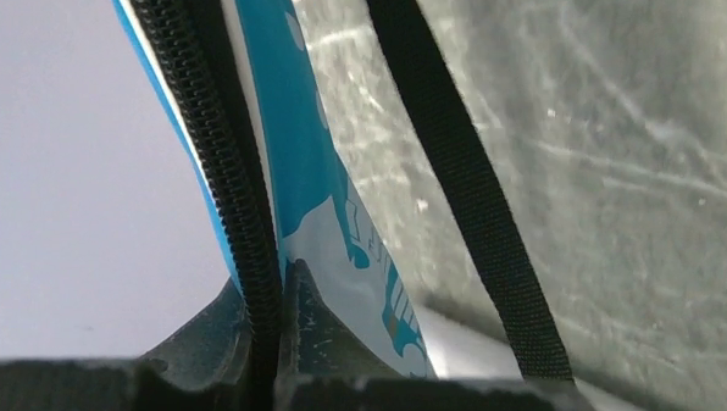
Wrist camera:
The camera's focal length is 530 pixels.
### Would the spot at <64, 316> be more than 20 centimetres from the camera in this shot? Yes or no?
yes

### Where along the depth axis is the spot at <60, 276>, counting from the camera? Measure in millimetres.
480 millimetres

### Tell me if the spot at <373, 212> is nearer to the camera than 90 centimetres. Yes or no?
yes

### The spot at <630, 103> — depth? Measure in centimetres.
31.3 centimetres

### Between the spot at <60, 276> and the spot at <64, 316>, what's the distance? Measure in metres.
0.041 metres

